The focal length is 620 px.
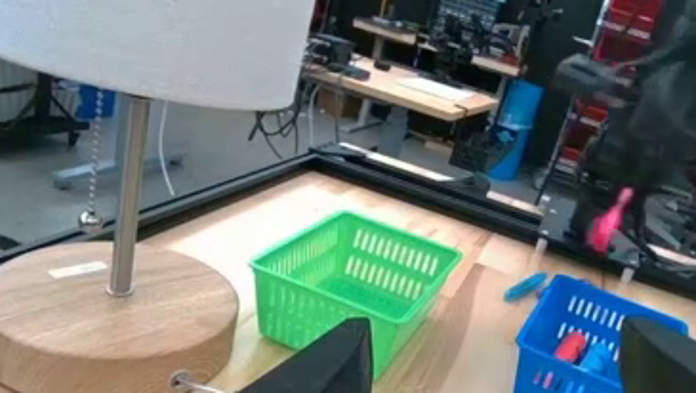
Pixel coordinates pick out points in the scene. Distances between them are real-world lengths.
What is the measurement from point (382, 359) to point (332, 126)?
90.90 inches

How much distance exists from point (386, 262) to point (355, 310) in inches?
5.72

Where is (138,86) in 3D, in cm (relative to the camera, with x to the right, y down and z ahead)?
(-9.1, -4.8, 29.4)

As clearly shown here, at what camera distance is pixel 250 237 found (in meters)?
0.587

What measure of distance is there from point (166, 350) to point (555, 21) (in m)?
5.029

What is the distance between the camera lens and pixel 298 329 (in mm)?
424

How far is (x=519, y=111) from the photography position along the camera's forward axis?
451.4 cm

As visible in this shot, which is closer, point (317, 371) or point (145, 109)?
point (317, 371)

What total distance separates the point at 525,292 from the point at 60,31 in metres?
0.456

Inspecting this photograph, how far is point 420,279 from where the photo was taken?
52.3 centimetres

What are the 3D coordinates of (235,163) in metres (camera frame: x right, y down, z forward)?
(-0.587, -0.172, 3.475)

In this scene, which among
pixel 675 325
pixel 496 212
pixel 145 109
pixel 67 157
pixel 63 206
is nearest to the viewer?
pixel 145 109

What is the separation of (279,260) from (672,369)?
1.274ft

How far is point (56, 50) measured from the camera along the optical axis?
29.5 cm

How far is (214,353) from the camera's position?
14.86 inches

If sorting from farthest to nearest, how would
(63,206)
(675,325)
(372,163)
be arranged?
(63,206) → (372,163) → (675,325)

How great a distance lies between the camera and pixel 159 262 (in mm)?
444

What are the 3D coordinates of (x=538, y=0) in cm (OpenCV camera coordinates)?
(152.6, -156.1, 487.3)

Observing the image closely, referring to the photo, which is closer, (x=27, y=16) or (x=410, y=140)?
(x=27, y=16)

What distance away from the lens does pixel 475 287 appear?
1.943ft

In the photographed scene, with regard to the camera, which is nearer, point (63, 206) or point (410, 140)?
point (410, 140)

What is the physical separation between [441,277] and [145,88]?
0.841 ft

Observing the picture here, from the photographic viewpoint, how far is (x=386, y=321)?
1.280ft
